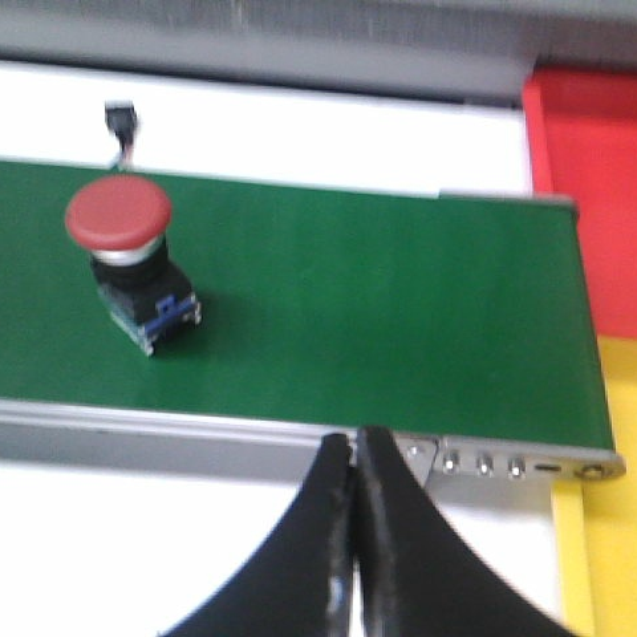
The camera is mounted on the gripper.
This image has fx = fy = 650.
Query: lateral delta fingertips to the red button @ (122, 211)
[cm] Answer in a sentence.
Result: To be in line with the red button @ (122, 211), the fingertips should slide 9.1 centimetres left.
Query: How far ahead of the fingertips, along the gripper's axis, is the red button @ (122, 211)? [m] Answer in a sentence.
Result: The forward offset of the red button @ (122, 211) from the gripper's fingertips along the gripper's axis is 0.146 metres.
